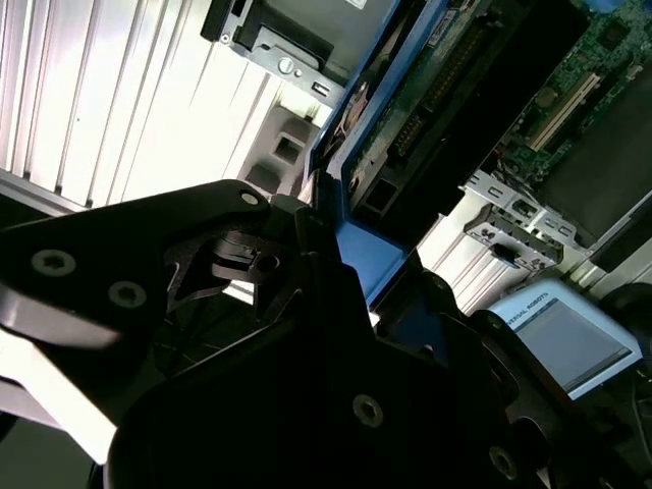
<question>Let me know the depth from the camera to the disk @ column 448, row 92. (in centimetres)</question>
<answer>11.5</answer>
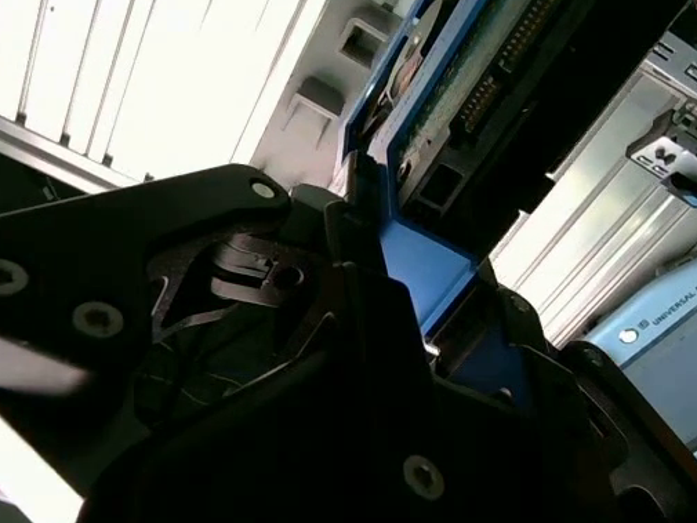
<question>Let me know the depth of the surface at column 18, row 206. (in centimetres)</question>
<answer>147.7</answer>
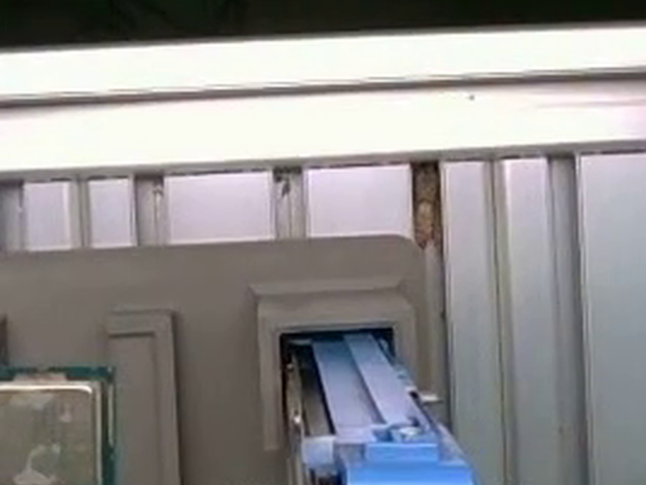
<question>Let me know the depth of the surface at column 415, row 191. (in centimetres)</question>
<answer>27.9</answer>
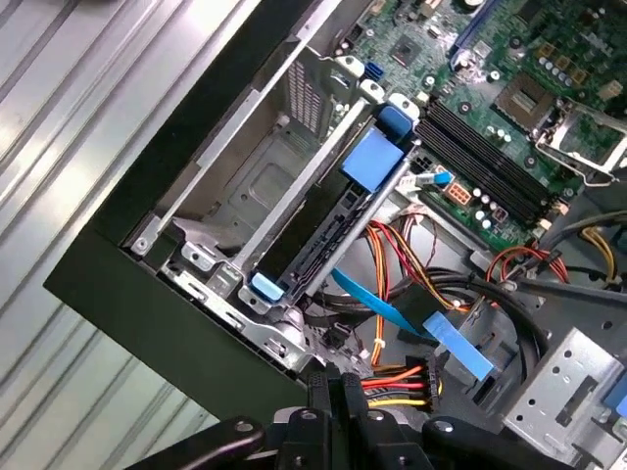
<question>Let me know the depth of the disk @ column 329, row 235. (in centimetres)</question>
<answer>19.9</answer>
